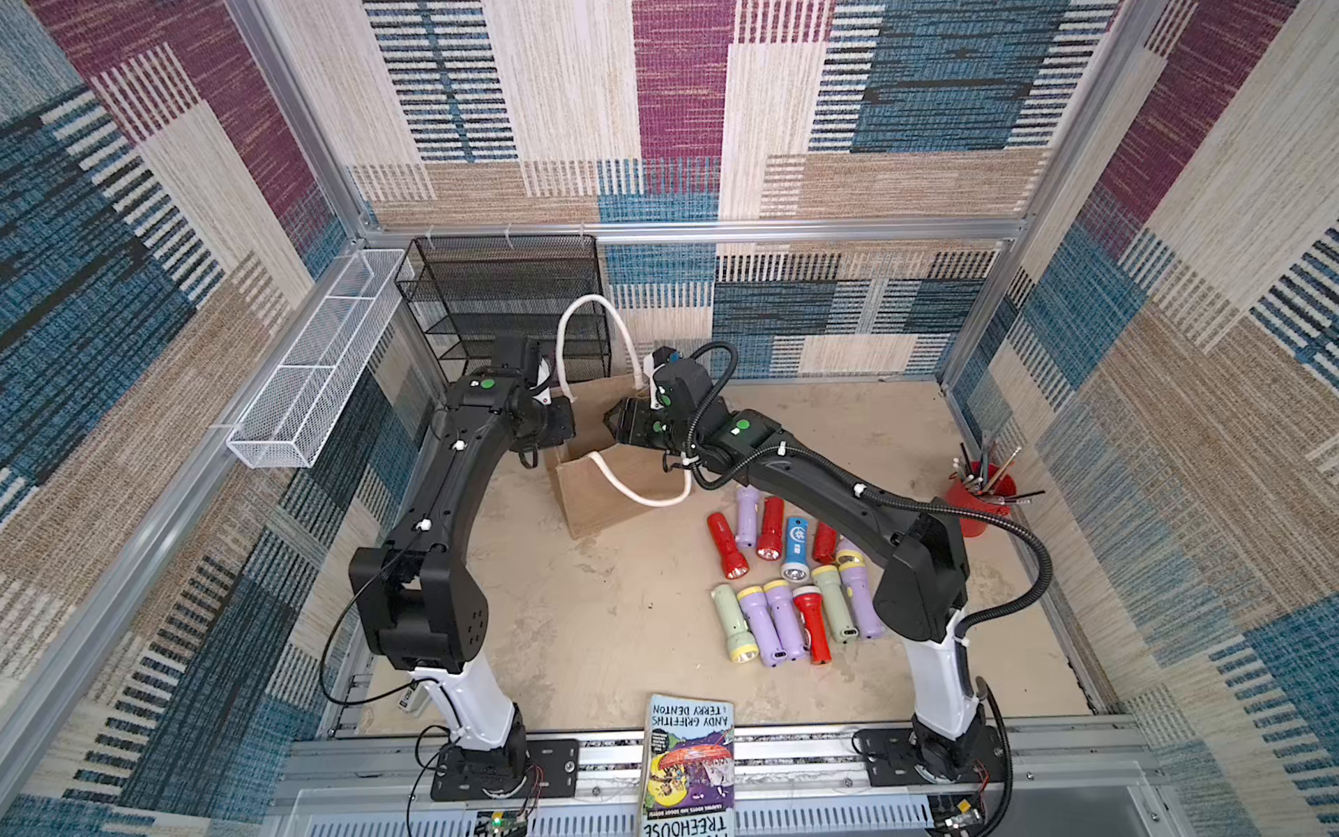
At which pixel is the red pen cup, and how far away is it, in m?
(1006, 483), 0.927 m
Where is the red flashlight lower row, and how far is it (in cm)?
(808, 599), 87.2 cm
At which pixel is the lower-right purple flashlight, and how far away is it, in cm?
(779, 594), 87.8 cm
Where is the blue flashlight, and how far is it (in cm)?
(796, 570), 90.7 cm
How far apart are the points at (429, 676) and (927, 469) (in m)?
0.96
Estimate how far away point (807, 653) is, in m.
0.83
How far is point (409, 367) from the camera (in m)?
1.15
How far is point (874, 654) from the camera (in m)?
0.85
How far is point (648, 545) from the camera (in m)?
0.98
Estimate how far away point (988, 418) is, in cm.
113.0
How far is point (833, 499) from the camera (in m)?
0.55
